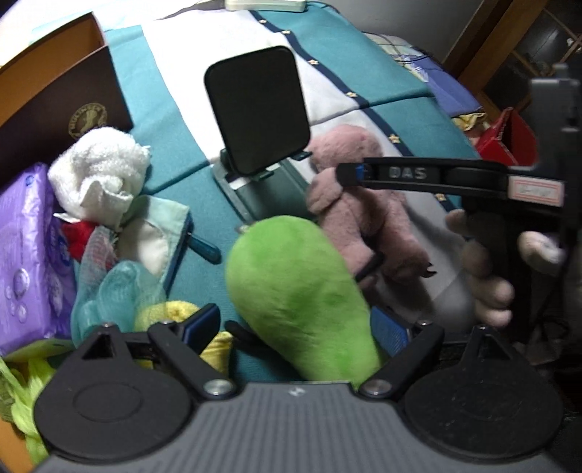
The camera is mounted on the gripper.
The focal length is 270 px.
Q1. please estimate depth for the spot at pixel column 380, row 275
A1. Around 233 millimetres.

Q2. Depth reading at the spot at pixel column 163, row 346?
A2. Around 76 millimetres.

Q3. Give me the range from the camera to the spot at pixel column 148, row 198.
A3. Around 208 millimetres.

